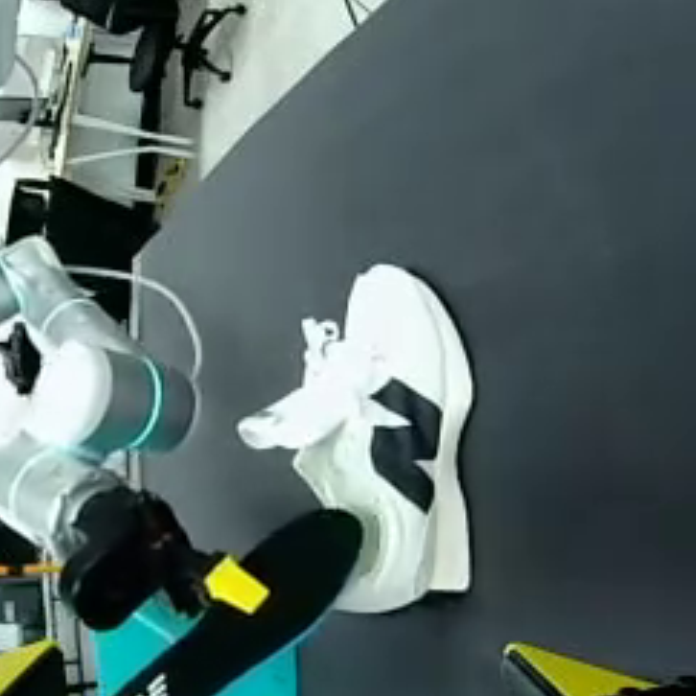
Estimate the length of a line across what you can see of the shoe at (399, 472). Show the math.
Actual size ≈ 26.0 cm
Edge pixels: (312, 319), (467, 589)
Size in pixels = sqrt((467 - 312)^2 + (589 - 319)^2) = 311 px
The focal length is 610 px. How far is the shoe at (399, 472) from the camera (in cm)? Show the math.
Distance = focal length * actual size / size in pixels = 610 * 26.0 / 311 = 51.0 cm
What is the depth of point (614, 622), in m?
0.35
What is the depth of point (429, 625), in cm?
50.6
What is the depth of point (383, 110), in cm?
57.2
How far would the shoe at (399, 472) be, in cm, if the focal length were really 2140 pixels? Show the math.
Distance = focal length * actual size / size in pixels = 2140 * 26.0 / 311 = 178.9 cm
